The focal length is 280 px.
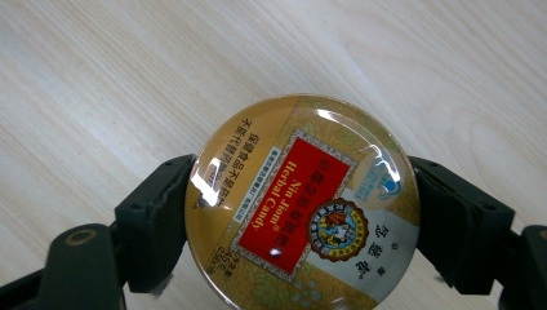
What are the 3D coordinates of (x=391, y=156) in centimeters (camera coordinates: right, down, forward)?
(3.2, 0.1, 7.4)

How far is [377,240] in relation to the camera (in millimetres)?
72

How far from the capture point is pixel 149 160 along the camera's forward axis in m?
0.148

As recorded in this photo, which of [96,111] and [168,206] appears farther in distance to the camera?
[96,111]

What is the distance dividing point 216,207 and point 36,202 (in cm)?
12.9

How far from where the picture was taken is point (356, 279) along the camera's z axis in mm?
72

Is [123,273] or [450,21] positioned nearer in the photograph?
[123,273]

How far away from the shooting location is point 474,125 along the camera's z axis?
0.536ft

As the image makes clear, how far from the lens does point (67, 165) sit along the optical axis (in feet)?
0.476

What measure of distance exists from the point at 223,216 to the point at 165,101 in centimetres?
10.0

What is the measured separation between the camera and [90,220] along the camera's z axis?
0.478 feet

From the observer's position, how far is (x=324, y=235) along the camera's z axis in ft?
0.237

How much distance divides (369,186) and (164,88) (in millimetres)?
122

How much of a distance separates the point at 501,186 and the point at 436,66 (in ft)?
0.263

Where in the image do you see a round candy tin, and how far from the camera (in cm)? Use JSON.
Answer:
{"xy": [301, 204], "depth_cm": 7.2}

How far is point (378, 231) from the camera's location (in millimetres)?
73

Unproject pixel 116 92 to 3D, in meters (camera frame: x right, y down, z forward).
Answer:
(-0.083, -0.033, 0.148)

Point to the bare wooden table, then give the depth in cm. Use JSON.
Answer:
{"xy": [128, 78], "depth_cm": 14.9}

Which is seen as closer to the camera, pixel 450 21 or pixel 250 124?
pixel 250 124
